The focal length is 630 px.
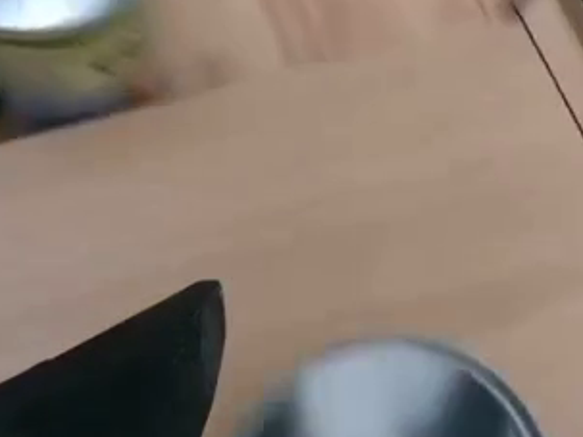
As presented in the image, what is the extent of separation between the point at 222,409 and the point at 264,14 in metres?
0.192

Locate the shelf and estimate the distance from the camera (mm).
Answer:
[254,174], 242 mm

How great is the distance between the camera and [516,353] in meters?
0.231

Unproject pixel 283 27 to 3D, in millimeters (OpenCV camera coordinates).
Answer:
(-3, -95, 312)

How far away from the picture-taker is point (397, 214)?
243 millimetres

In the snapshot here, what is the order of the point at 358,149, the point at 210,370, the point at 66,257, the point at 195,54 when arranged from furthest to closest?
the point at 195,54 > the point at 358,149 > the point at 66,257 > the point at 210,370

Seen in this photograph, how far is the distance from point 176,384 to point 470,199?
0.608 ft

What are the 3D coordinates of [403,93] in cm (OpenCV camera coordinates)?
(4.8, -5.3, 26.1)

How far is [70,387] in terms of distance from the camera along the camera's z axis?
7.2cm

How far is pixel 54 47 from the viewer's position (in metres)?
0.201

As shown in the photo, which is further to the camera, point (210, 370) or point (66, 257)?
point (66, 257)

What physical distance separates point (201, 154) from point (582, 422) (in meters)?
0.176

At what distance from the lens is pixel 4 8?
0.192 meters

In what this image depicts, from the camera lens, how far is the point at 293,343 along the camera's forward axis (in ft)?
0.737

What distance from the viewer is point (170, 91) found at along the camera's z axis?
0.295 m

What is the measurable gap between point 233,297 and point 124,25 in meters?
0.098

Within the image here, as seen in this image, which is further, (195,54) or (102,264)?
(195,54)

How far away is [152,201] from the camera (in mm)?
235
